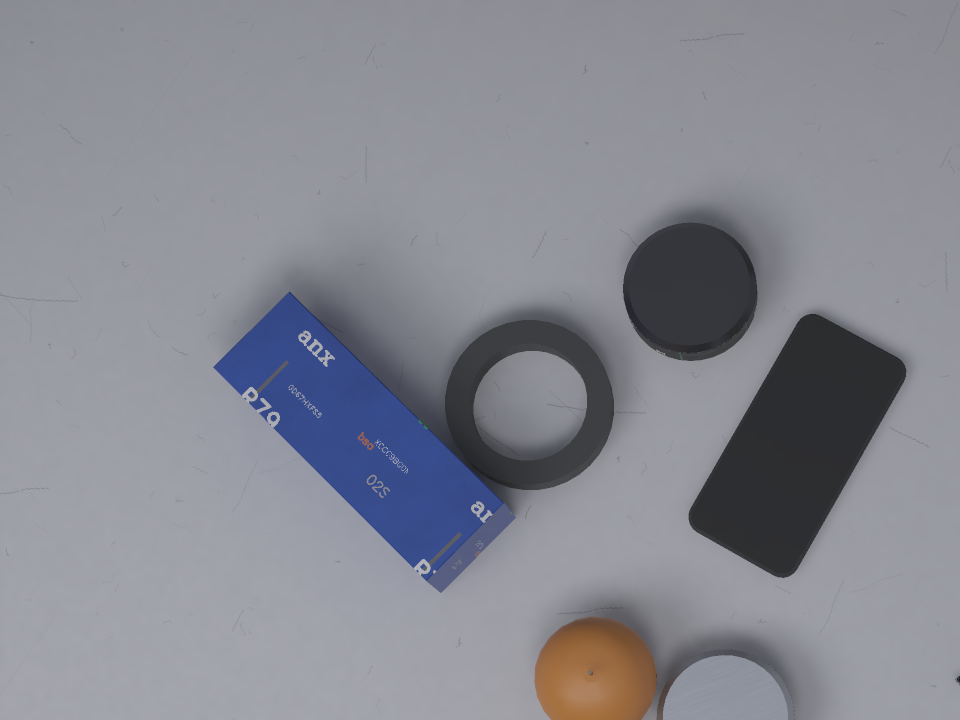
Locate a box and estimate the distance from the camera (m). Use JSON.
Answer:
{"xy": [365, 442], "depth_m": 1.727}

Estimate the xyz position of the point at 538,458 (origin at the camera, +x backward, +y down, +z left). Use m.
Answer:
(-1.783, 0.063, -0.038)

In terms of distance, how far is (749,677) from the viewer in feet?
5.594

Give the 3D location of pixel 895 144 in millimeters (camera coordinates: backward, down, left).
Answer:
(-1794, -140, -269)

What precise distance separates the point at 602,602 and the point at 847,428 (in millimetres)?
191

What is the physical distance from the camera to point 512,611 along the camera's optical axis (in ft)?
5.793

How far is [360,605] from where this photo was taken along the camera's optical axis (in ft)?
5.833

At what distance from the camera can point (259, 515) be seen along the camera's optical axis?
179.7cm

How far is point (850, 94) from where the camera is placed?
1.804 metres

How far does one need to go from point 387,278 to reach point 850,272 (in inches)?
11.87

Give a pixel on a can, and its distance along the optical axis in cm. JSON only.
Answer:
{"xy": [690, 291], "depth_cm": 175.6}

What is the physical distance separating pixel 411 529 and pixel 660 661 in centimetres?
18.2

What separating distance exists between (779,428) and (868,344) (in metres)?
0.078

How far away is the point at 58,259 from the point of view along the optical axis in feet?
6.060

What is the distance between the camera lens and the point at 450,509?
171.2 centimetres

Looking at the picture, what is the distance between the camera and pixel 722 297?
5.750ft
